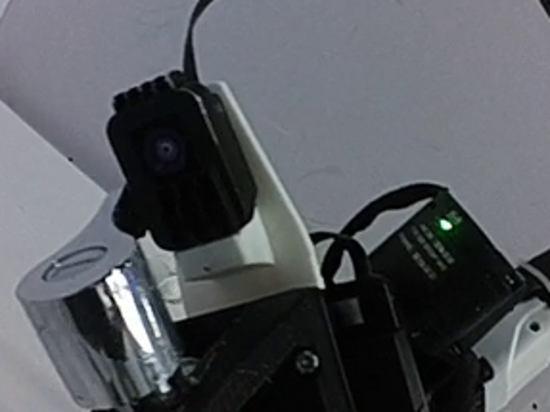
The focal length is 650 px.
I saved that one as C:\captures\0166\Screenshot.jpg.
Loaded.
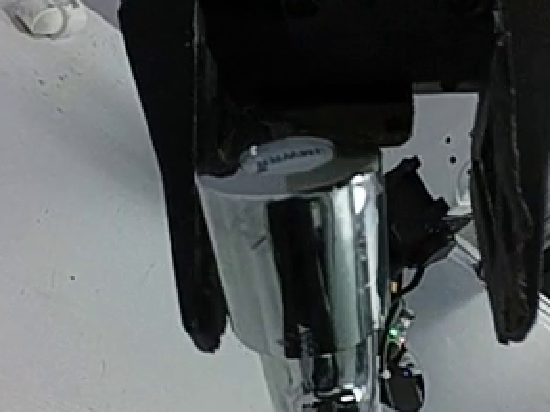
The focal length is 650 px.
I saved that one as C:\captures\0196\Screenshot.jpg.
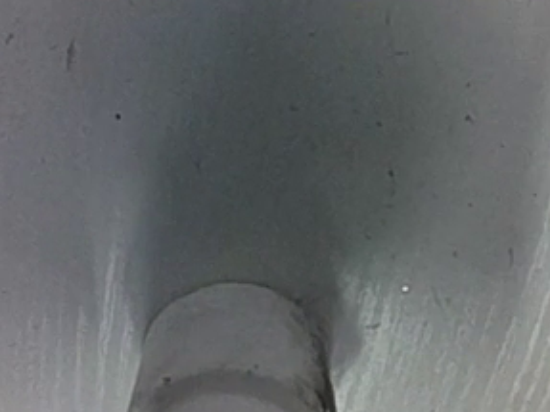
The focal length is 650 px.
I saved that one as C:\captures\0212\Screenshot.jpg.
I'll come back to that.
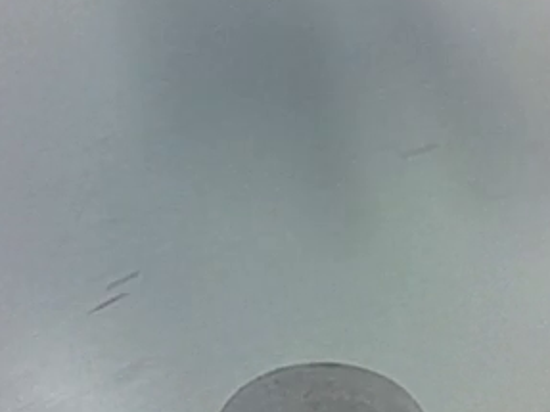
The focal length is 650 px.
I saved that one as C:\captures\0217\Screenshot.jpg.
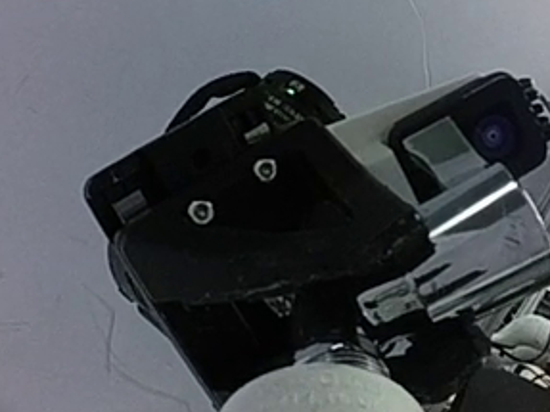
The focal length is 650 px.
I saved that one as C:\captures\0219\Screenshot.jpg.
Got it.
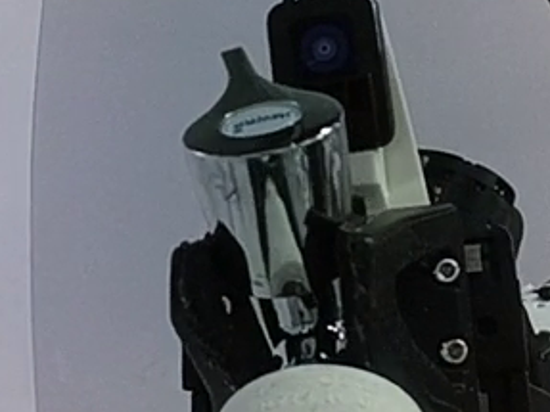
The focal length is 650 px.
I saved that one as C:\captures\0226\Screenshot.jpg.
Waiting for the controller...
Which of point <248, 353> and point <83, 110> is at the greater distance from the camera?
Point <83, 110>
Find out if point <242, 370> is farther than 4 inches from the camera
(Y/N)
Y
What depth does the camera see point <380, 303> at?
4.3 inches
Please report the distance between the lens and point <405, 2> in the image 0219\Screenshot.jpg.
29.2 inches
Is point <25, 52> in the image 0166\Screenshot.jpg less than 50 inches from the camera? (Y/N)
Y
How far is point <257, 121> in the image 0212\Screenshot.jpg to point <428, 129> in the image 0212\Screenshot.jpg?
1.2 inches
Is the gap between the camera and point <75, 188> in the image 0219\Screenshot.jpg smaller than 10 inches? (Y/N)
N
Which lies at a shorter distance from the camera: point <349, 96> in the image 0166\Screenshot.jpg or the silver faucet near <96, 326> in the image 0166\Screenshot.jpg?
The silver faucet near <96, 326> in the image 0166\Screenshot.jpg
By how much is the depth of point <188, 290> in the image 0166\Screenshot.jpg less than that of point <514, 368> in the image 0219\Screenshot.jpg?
71.5 inches
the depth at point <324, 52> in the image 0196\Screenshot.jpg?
6.7 inches
